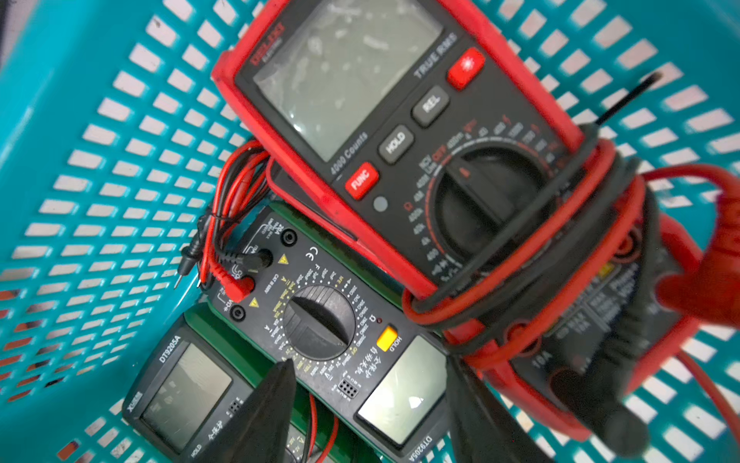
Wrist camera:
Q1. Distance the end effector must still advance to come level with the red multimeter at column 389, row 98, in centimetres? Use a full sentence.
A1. Along the tool axis, the red multimeter at column 389, row 98 sits beyond the tool tip by 3.1 cm.

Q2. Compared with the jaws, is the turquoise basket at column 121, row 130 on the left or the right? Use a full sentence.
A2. With respect to the fingers, the turquoise basket is located on the left.

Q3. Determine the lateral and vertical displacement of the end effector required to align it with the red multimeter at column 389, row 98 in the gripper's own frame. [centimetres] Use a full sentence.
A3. In the wrist camera view, aligning the jaws with the red multimeter at column 389, row 98 takes a move of 0.7 cm right and 8.5 cm up.

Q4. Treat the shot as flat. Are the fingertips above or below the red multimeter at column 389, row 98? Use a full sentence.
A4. In the shot, the fingertips are below the red multimeter at column 389, row 98.

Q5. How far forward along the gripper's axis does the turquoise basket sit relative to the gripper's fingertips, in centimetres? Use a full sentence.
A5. For the fingertips to be even with the turquoise basket, the arm must advance 4.8 cm.

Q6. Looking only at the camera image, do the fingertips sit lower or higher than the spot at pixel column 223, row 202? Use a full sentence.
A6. The fingertips are lower in the camera image.

